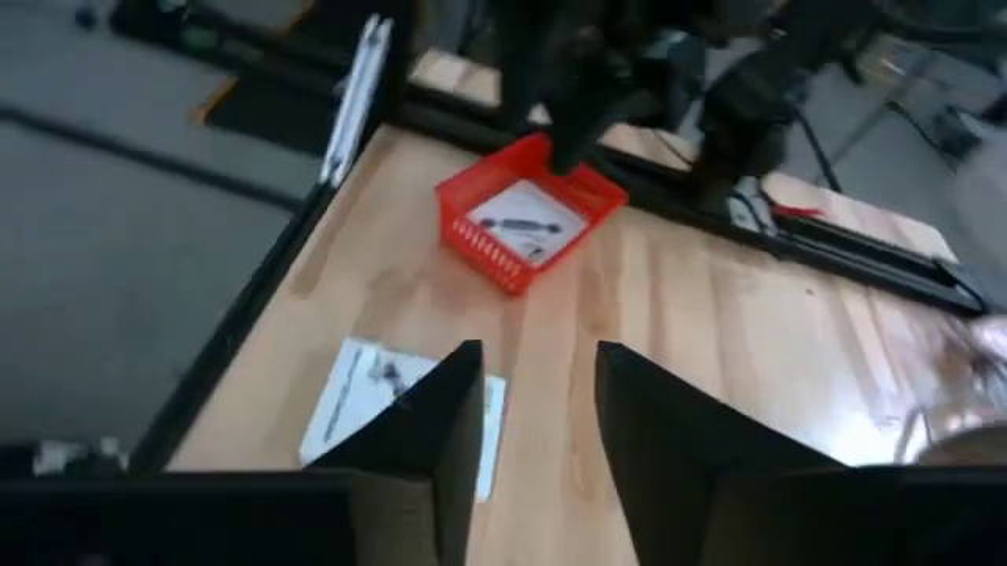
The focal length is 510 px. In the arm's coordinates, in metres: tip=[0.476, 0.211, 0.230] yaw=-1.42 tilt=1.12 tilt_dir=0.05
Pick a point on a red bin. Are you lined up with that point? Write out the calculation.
Red bin: pixel (529, 211)
Going straight down, the gripper lands: below the picture
Gap right in the picture ≈ 0.054 m
Gap up in the picture ≈ 0.310 m
Picture right, in the arm's axes = (cos(yaw), sin(yaw)) = (cos(-1.42), sin(-1.42)) = (0.150, -0.989)
Picture up, in the arm's axes = (-sin(yaw), cos(yaw)) = (0.989, 0.150)
Move = gap right * picture right + gap up * picture up = 0.054 * (0.150, -0.989) + 0.310 * (0.989, 0.150) = (0.315, -0.007) m
New position = tip + move = (0.476, 0.211) + (0.315, -0.007) = (0.791, 0.204) m
Distance to move = sqrt(0.315^2 + (-0.007)^2) = 0.315 m
Lined up (within 0.02 m)? 0.315 >= 0.02, so no
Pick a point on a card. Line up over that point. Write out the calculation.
Card: pixel (356, 400)
Going straight down, the gripper lands: below the picture
Gap right in the picture ≈ -0.064 m
Gap up in the picture ≈ 0.106 m
Picture right, in the arm's axes = (cos(yaw), sin(yaw)) = (cos(-1.42), sin(-1.42)) = (0.150, -0.989)
Picture up, in the arm's axes = (-sin(yaw), cos(yaw)) = (0.989, 0.150)
Move = gap right * picture right + gap up * picture up = -0.064 * (0.150, -0.989) + 0.106 * (0.989, 0.150) = (0.095, 0.079) m
New position = tip + move = (0.476, 0.211) + (0.095, 0.079) = (0.571, 0.290) m
Distance to move = sqrt(0.095^2 + 0.079^2) = 0.124 m
Lined up before moving (within 0.02 m)? 0.124 >= 0.02, so no
